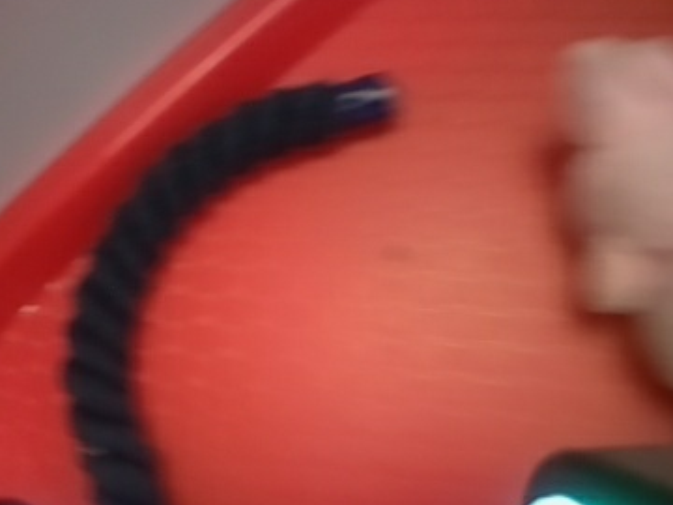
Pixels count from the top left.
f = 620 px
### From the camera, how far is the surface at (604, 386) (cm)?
Approx. 14.4 cm.

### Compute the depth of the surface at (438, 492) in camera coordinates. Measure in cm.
Approx. 14.2 cm.

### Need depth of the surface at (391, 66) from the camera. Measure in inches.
Approx. 6.8 in.

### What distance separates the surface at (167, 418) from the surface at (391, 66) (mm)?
Approx. 111 mm.

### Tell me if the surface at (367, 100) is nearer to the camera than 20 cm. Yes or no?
Yes.

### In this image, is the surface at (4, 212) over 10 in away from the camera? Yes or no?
No.

